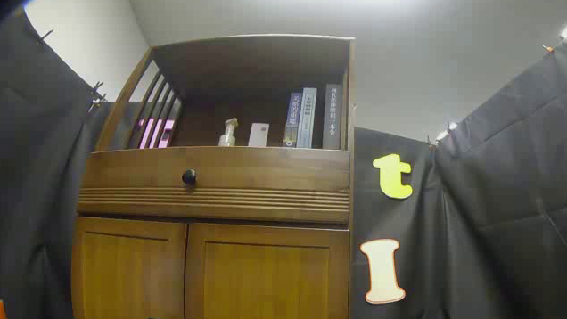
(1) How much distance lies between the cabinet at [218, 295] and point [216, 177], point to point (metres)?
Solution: About 0.233 metres
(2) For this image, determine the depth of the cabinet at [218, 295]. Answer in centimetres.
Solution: About 42.2 centimetres
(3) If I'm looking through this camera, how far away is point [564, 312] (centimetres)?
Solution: About 34.6 centimetres
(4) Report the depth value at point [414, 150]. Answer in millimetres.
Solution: About 1535 millimetres
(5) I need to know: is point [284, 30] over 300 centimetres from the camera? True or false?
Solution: False
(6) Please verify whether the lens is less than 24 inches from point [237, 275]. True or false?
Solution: True
